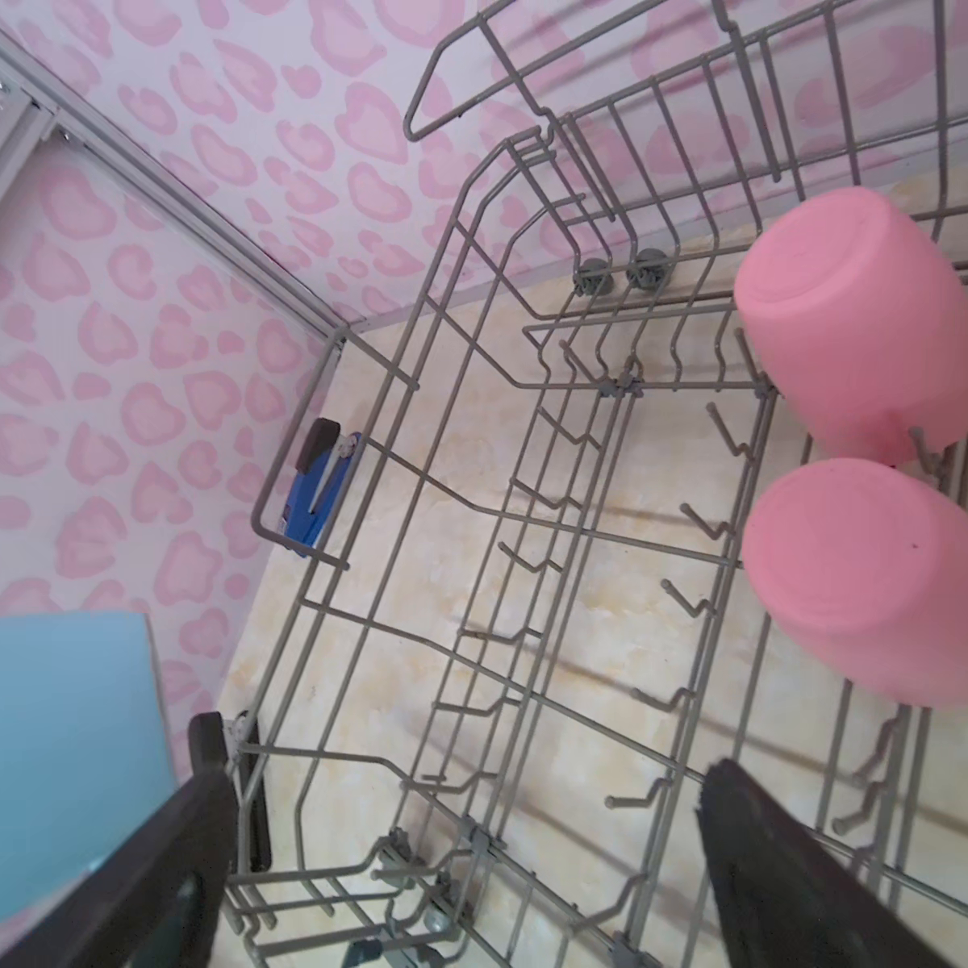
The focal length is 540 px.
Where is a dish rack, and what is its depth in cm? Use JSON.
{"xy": [644, 244], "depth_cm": 47.3}
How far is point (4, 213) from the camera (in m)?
0.55
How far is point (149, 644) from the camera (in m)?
0.17
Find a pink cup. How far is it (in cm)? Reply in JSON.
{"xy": [881, 579], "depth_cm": 17.1}
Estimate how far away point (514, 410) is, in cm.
51.2
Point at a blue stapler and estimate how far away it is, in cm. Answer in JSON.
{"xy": [316, 486], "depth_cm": 62.8}
